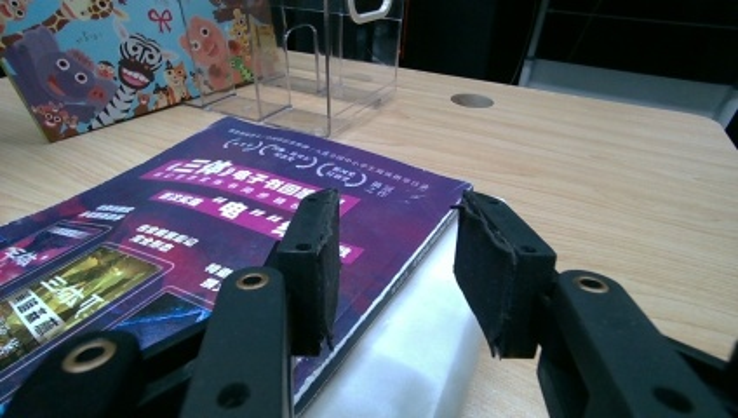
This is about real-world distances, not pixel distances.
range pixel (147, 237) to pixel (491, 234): 14.7 centimetres
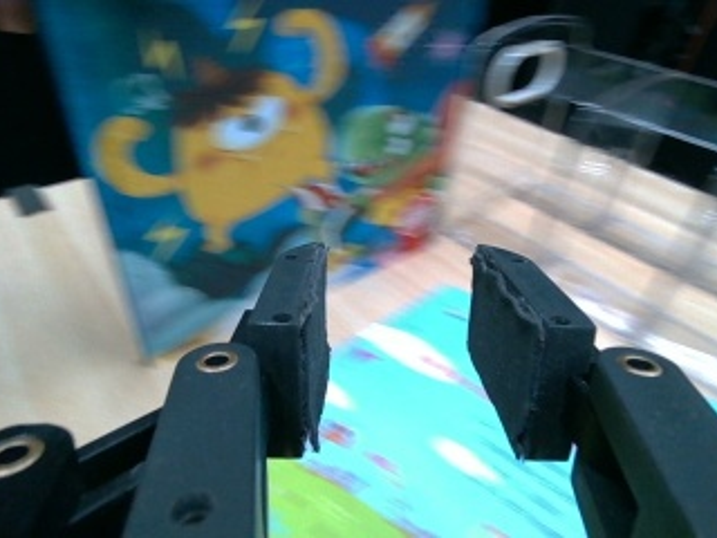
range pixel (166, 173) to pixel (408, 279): 17.9 centimetres
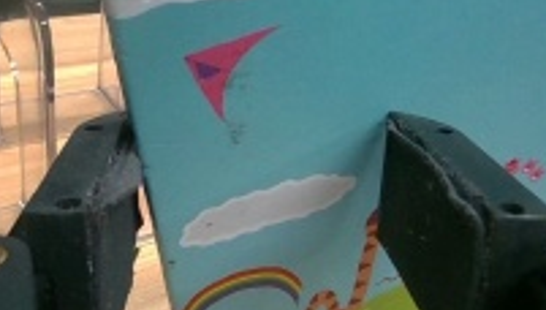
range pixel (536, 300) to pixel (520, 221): 0.9 centimetres
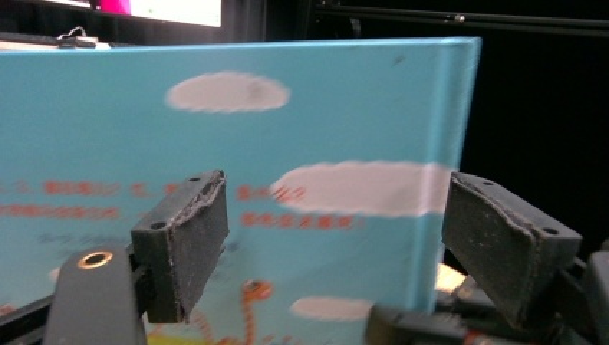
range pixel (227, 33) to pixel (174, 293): 243.6 centimetres
